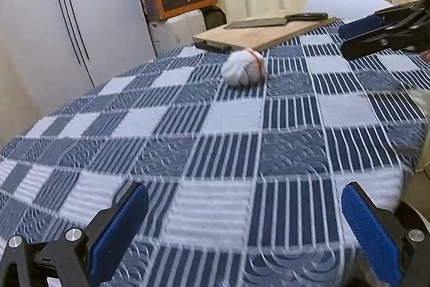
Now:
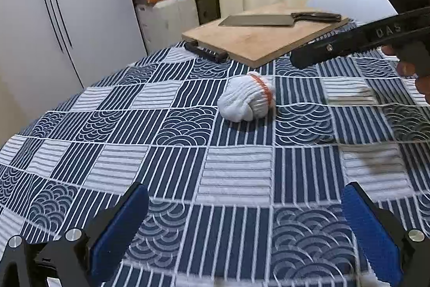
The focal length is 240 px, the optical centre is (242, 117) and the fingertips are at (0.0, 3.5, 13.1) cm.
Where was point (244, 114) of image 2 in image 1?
[241, 76]
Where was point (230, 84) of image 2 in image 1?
[230, 57]
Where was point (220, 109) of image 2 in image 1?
[223, 75]
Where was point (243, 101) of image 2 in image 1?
[240, 66]
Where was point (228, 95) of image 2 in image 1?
[228, 63]
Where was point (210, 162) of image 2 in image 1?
[214, 112]
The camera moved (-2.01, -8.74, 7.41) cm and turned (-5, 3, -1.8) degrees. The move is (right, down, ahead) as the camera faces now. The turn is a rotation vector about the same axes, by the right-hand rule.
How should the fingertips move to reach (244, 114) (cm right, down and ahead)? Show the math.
Match in image 1: (241, 76)
Lens distortion: small
With the camera's turn undone = (241, 76) rotated by (5, -3, 1.8) degrees = (230, 54)
Parallax in y = 54 - 114 = -60 px
Pixels from centre = 54 - 117 = -63 px
Depth = (focal length * move down - pixels from centre * move ahead) / parallax = (240 * (-8.74) - (-63) * 7.41) / (-60) = (-2097.6 - (-466.83)) / (-60) = -1630.77 / (-60) = 27.2 cm
Right of the camera = (x - centre x) * depth / focal length = (244 - 242) * 27.2 / 240 = 0.2 cm
Down from the camera = (y - centre y) * depth / focal length = (114 - 117) * 27.2 / 240 = -0.3 cm
Offset = (right, down, depth) - fingertips = (0.2, -0.3, 27.2) - (0.0, 3.5, 13.1) = (0.2, -3.8, 14.1) cm
If I closed now, would that point be between the fingertips? no
